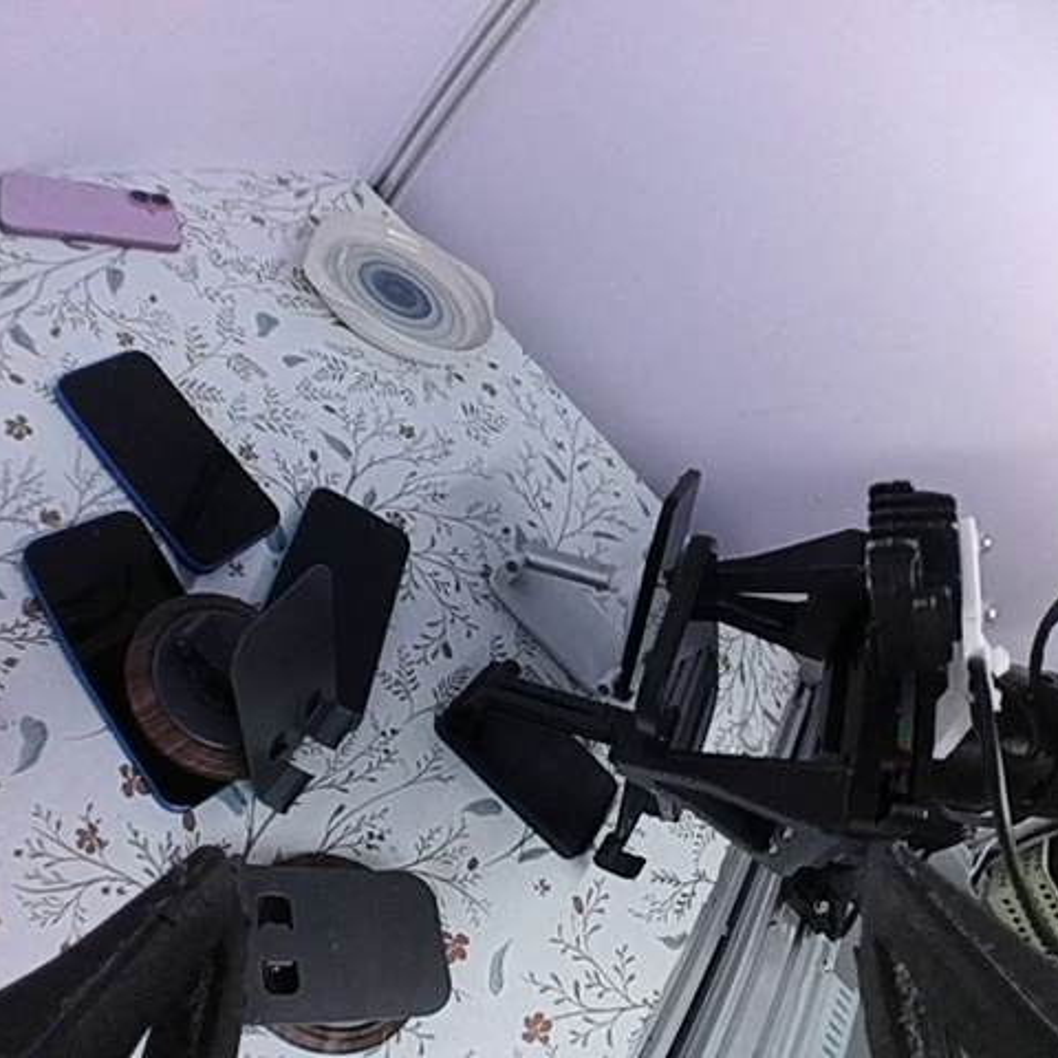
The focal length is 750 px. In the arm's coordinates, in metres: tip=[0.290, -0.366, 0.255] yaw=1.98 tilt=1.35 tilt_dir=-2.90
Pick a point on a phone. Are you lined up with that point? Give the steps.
Phone: pixel (188, 483)
Going straight down, the gripper lands at: (174, 1024)
Offset right in the image ≈ -0.079 m
Offset up in the image ≈ 0.261 m
Image right, in the arm's axes = (cos(yaw), sin(yaw)) = (cos(1.98), sin(1.98)) = (-0.398, 0.917)
Image up, in the arm's axes = (-sin(yaw), cos(yaw)) = (-0.917, -0.398)
Move = offset right × image right + offset up × image up = -0.079 × (-0.398, 0.917) + 0.261 × (-0.917, -0.398) = (-0.208, -0.176) m
Target = tip + move = (0.290, -0.366) + (-0.208, -0.176) = (0.082, -0.542) m
Length of the move = √((-0.208)² + (-0.176)²) = 0.272 m
Lined up (within 0.02 m)? 0.272 ≥ 0.02, so no
